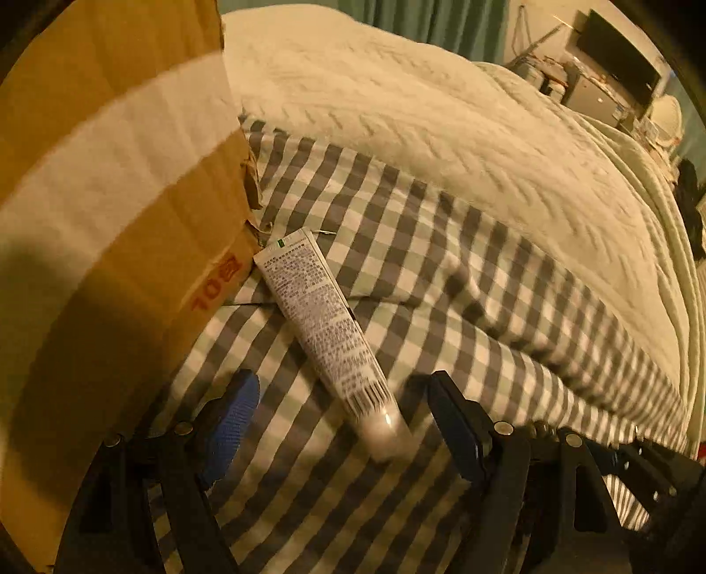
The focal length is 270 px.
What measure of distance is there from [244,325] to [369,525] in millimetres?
115

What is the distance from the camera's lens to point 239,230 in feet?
0.322

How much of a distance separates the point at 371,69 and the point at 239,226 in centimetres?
27.0

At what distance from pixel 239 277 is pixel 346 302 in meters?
0.055

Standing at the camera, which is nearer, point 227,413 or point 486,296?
point 227,413

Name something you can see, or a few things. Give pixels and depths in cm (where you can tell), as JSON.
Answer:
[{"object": "checked cloth", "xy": [441, 274], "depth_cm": 13.0}, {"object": "cardboard box", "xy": [110, 186]}]

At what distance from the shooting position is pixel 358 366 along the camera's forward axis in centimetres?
10.5

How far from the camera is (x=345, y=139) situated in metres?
0.151

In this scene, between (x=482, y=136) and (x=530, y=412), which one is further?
(x=482, y=136)

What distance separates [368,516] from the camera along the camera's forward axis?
0.313ft

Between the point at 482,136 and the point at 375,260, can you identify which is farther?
the point at 482,136

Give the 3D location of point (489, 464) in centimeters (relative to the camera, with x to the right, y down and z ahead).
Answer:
(4.4, 4.9, 6.2)

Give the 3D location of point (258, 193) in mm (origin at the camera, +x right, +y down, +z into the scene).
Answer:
(-32, -42, 96)

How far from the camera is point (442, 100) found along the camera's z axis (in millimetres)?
202

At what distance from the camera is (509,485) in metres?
0.047

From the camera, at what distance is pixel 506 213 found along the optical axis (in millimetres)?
137

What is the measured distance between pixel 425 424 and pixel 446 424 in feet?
0.068

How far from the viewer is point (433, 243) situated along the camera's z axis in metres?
0.132
